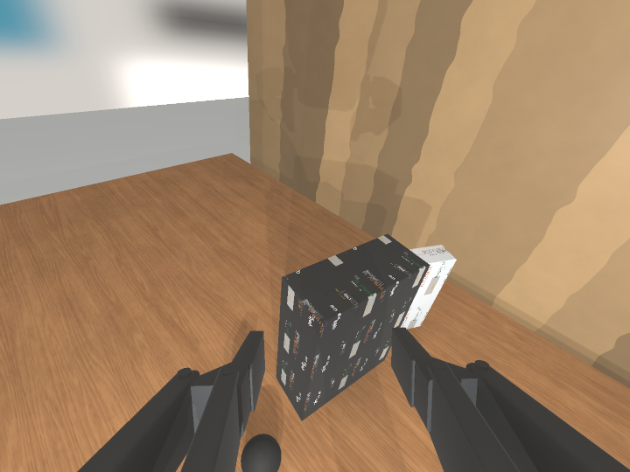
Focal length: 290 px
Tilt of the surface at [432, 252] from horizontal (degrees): 0
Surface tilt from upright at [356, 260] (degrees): 90
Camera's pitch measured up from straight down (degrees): 53
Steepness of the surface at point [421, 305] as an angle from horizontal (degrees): 90
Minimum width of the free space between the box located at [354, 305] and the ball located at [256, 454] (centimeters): 3.8
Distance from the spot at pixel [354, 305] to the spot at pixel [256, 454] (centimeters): 17.6
